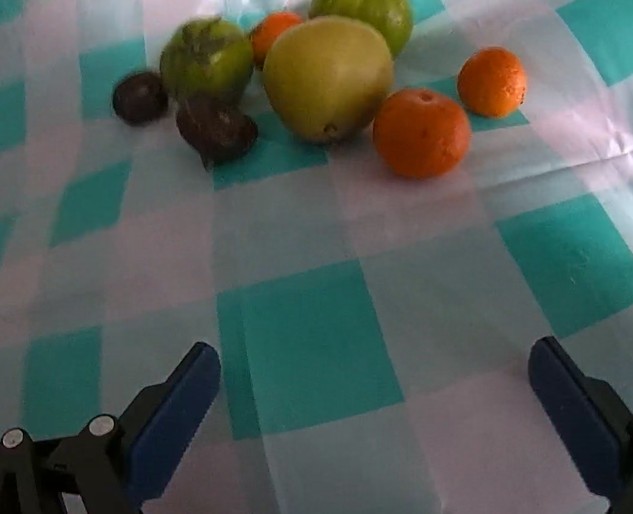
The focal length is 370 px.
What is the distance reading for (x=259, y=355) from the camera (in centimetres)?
12.6

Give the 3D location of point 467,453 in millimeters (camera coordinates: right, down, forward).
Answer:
(43, 60, 95)

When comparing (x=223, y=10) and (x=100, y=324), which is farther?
(x=223, y=10)

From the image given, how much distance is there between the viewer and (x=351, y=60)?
5.79 inches

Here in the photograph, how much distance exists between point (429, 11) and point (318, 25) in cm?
11.8

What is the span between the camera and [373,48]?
15.2cm

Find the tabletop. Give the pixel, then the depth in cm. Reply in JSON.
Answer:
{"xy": [316, 328], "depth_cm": 12.8}

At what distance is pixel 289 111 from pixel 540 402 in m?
0.154

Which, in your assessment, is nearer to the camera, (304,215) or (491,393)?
(491,393)

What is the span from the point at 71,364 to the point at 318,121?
15.5cm

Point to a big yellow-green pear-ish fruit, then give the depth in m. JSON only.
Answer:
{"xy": [328, 77], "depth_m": 0.147}

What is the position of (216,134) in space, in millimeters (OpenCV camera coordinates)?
(-49, -57, 168)

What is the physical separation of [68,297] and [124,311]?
0.136 feet

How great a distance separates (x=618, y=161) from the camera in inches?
5.68

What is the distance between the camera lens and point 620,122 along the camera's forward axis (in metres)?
0.146

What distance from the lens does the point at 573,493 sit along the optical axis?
7.8 cm

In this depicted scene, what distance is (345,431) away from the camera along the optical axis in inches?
4.20

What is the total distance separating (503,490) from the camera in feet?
0.281

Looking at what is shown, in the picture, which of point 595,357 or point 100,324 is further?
point 100,324
